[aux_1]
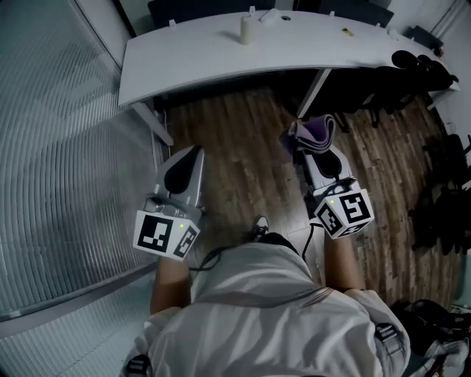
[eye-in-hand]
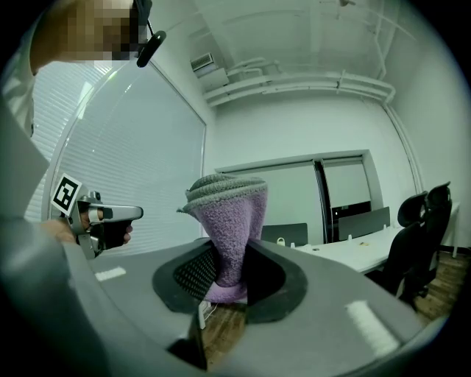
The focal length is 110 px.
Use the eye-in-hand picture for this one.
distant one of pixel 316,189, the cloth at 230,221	pixel 316,189
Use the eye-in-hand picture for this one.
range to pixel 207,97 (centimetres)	149.0
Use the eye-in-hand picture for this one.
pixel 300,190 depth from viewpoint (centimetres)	136.1
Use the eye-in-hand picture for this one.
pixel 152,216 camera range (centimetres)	73.4
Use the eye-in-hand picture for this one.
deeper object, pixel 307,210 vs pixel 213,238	pixel 307,210
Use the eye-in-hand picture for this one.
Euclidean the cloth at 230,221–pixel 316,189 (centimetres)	162.3
